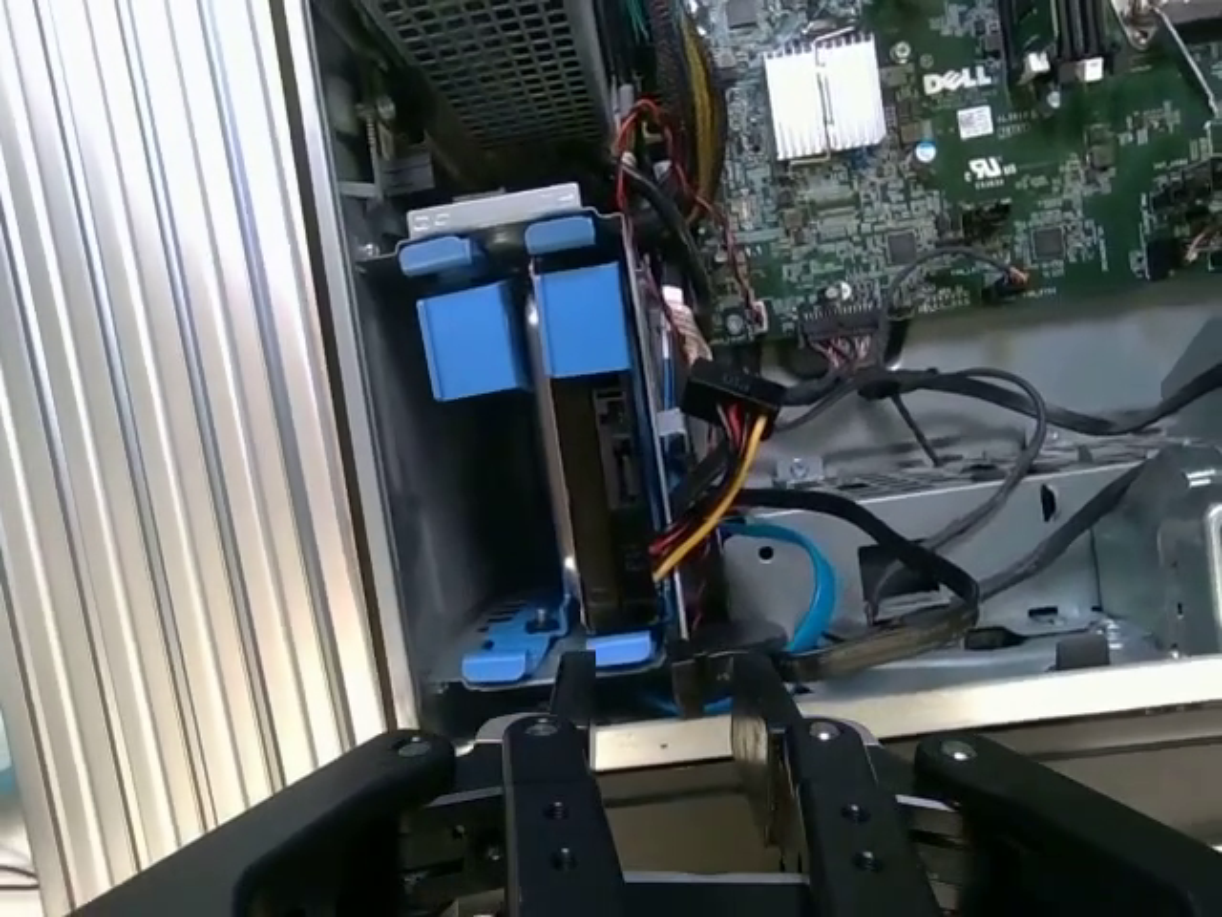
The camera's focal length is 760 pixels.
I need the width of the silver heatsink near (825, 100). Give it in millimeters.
44 mm

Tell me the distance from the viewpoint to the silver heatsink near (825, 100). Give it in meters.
0.305 m

